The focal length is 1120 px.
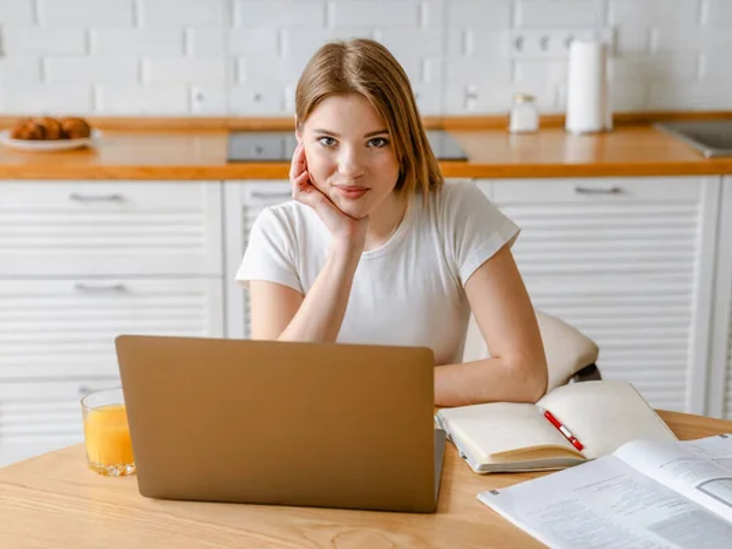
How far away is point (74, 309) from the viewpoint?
3.00 metres

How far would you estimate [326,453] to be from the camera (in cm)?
127

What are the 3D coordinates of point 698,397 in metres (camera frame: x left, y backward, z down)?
(-0.94, -3.16, 0.35)

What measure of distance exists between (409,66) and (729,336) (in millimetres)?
1250

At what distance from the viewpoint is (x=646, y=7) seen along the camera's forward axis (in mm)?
3466

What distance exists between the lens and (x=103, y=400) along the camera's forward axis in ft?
4.86

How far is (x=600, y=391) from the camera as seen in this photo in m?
1.59

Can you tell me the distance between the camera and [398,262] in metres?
1.91

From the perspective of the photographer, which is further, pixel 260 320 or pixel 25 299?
pixel 25 299

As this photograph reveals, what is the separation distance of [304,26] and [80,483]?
2.26 m

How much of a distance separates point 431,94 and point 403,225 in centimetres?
167

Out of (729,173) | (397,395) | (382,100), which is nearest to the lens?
(397,395)

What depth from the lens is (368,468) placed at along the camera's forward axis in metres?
1.27

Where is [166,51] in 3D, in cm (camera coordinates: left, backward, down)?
(61, -343, -68)

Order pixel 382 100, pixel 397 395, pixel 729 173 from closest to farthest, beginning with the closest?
pixel 397 395 → pixel 382 100 → pixel 729 173

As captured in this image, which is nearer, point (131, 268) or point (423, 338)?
point (423, 338)

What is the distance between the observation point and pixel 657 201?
3.00 meters

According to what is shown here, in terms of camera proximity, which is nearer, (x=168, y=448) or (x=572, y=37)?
(x=168, y=448)

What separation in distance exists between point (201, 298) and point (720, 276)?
1417mm

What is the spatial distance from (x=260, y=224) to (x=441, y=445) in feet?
2.06

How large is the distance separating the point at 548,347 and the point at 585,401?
38cm

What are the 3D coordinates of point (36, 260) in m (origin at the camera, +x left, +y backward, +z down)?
(0.87, -2.97, -0.04)

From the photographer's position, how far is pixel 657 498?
1315 mm
